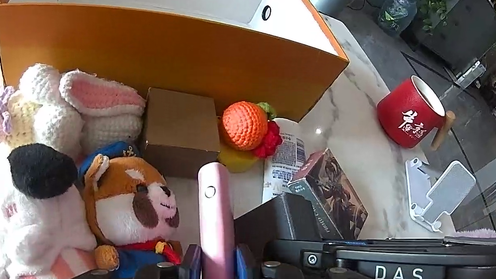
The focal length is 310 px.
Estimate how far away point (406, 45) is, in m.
2.190
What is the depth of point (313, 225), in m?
0.190
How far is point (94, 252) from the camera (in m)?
0.164
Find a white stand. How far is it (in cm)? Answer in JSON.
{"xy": [431, 201], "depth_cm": 33.7}
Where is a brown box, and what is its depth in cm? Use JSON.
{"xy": [179, 133], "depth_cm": 22.7}
